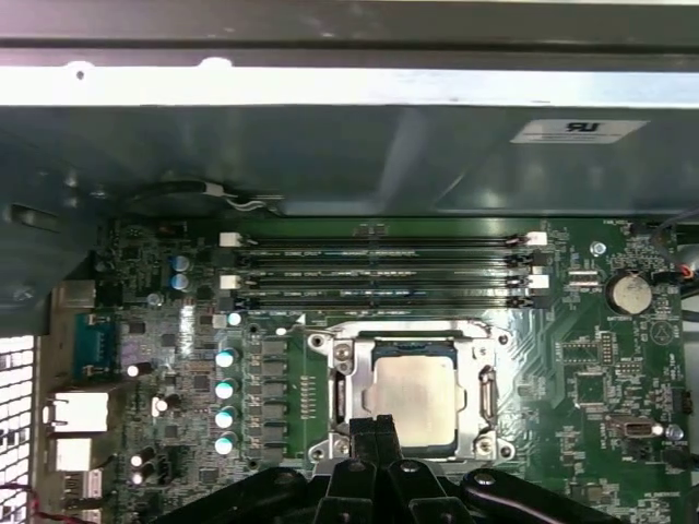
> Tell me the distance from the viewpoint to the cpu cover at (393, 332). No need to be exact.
Roughly 22 cm.
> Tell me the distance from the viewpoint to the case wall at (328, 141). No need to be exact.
Roughly 13 cm.
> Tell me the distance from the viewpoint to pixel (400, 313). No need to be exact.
Roughly 22 cm.
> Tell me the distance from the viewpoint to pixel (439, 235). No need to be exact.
Roughly 22 cm.
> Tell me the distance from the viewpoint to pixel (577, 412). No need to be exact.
Roughly 22 cm.
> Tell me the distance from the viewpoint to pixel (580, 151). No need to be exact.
Roughly 13 cm.
